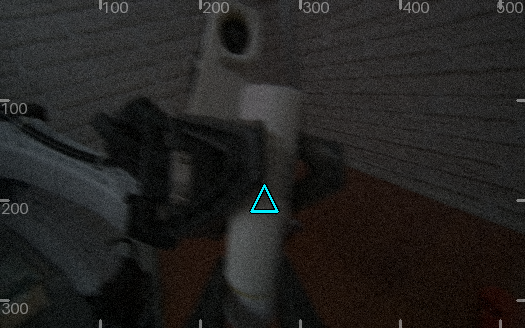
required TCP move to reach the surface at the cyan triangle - Right by 0 inches, up by 2 inches and back by 0 inches.
